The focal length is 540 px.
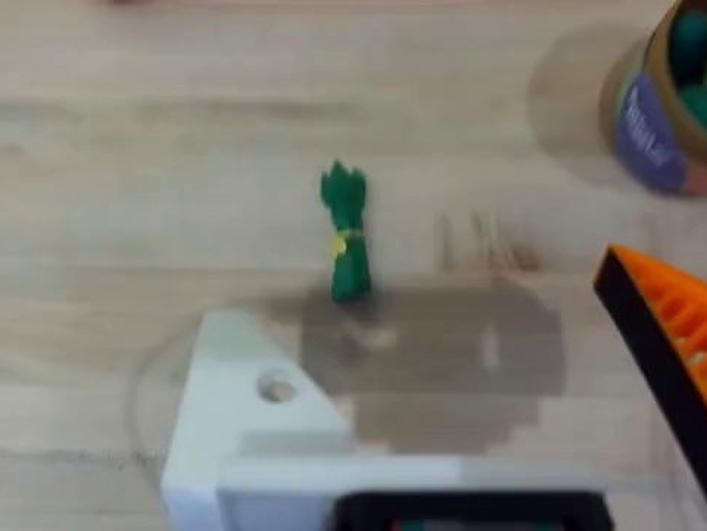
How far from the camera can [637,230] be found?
16.34 inches

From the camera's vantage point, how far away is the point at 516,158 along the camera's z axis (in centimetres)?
43.1

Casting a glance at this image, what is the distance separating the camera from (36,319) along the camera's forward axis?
0.404 meters

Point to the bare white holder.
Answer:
(246, 421)

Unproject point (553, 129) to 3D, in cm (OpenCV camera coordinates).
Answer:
(16.1, -11.0, 43.7)

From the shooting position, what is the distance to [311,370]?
1.286ft

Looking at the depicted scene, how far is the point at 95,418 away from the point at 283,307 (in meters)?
0.157

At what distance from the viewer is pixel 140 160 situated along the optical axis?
0.436 m

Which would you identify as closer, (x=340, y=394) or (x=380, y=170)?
(x=340, y=394)

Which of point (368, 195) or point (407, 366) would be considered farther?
point (368, 195)

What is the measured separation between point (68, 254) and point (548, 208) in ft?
1.235

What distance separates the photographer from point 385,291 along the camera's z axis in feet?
1.333

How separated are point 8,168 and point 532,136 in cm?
42.8

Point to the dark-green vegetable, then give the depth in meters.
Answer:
(348,233), 0.405 meters

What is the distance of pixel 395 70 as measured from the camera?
455 mm

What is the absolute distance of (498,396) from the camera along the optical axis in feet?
1.269

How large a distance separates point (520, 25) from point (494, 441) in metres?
0.342

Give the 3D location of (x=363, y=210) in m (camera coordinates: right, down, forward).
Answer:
(0.007, -0.043, 0.421)
